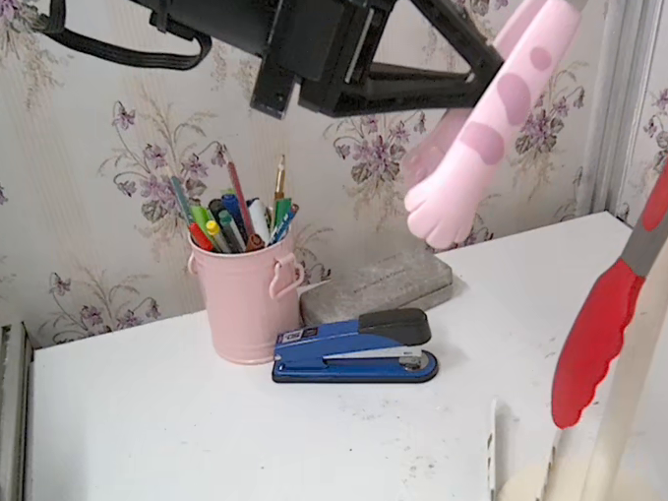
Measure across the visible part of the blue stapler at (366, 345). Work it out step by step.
True size ≈ 13.5 cm
Edges: (275, 345), (421, 345)
Size in the image = 421 − 275 = 146 px
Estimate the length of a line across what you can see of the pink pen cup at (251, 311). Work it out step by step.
True size ≈ 10.7 cm
Edges: (244, 253), (259, 363)
Size in the image = √((259 − 244)² + (363 − 253)²) = 111 px
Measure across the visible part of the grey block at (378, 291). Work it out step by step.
True size ≈ 16.8 cm
Edges: (303, 316), (450, 268)
Size in the image = √((450 − 303)² + (316 − 268)²) = 155 px
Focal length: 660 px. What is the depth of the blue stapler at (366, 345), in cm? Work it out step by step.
Distance from the camera = focal length × true size ÷ size in the image = 660 × 13.5 ÷ 146 = 61.0 cm
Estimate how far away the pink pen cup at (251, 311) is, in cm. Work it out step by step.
Distance from the camera = focal length × true size ÷ size in the image = 660 × 10.7 ÷ 111 = 63.6 cm
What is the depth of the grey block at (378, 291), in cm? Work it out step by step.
Distance from the camera = focal length × true size ÷ size in the image = 660 × 16.8 ÷ 155 = 71.5 cm
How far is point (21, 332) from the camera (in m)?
0.689
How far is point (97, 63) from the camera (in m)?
0.612
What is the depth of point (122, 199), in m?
0.682
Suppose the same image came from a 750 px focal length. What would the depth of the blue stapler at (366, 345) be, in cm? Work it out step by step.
Distance from the camera = focal length × true size ÷ size in the image = 750 × 13.5 ÷ 146 = 69.3 cm
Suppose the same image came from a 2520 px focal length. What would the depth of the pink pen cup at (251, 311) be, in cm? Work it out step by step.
Distance from the camera = focal length × true size ÷ size in the image = 2520 × 10.7 ÷ 111 = 242.9 cm
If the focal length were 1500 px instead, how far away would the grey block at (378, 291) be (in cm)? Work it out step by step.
Distance from the camera = focal length × true size ÷ size in the image = 1500 × 16.8 ÷ 155 = 162.6 cm
